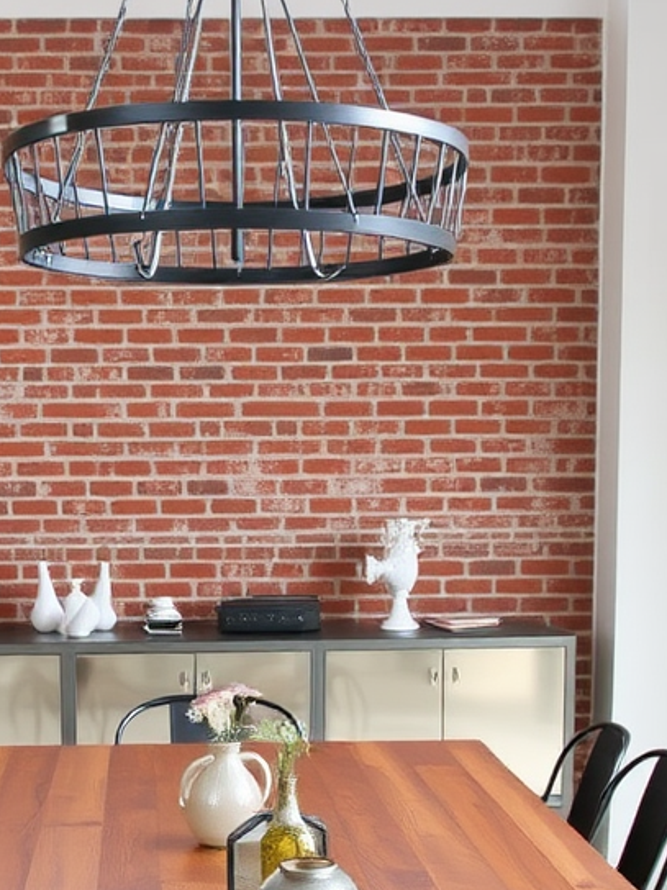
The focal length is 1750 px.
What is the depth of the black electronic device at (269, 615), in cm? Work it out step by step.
Edge pixels: (216, 614), (321, 614)
Physical size ~ 34.6 cm
Size in the image = 321 - 216 = 105 px
Distance = focal length * physical size / size in the image = 1750 * 34.6 / 105 = 576.7 cm
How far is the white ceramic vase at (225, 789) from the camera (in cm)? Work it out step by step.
Edge pixels: (189, 828), (261, 756)
Physical size ~ 18.1 cm
Size in the image = sqrt((261 - 189)**2 + (828 - 756)**2) = 102 px
Distance = focal length * physical size / size in the image = 1750 * 18.1 / 102 = 310.5 cm
